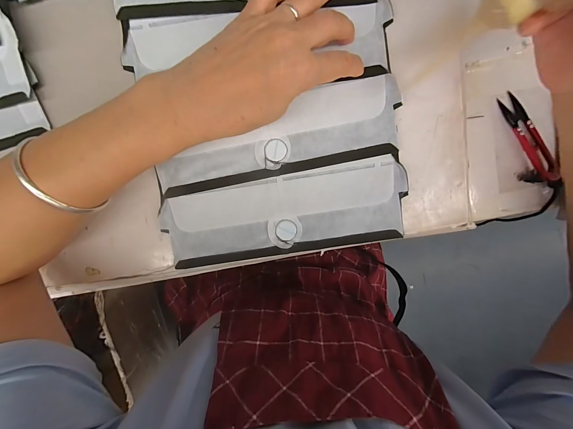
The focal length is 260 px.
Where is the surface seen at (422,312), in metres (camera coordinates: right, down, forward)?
(0.635, 0.456, 1.212)

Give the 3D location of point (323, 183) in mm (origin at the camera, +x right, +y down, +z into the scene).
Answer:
(37, -32, 260)

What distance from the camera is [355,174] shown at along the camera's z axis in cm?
25.9

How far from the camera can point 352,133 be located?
25.1cm

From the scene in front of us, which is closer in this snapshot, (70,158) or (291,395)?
(70,158)

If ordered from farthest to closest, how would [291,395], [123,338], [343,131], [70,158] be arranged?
[123,338]
[343,131]
[291,395]
[70,158]

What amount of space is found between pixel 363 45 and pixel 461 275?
1.140m

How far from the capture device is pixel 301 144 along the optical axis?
25.1cm

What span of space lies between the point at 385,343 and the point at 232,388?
0.160m

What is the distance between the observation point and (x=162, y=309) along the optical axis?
484 mm

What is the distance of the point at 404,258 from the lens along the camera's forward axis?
127.8 centimetres

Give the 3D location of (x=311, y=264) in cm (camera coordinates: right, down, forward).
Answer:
(4.1, 8.1, 42.1)

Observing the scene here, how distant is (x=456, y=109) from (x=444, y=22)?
0.251ft

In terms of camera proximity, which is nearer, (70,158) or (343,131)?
(70,158)

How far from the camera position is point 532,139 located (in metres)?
0.271

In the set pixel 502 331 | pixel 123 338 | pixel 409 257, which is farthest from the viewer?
pixel 409 257

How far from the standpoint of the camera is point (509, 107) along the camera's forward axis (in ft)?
0.888

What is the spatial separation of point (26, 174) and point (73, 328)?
0.467 metres

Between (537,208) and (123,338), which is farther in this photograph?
(123,338)

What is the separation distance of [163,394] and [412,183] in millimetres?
292

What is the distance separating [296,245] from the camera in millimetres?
265

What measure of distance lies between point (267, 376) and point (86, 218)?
231mm

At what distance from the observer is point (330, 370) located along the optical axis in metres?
0.235
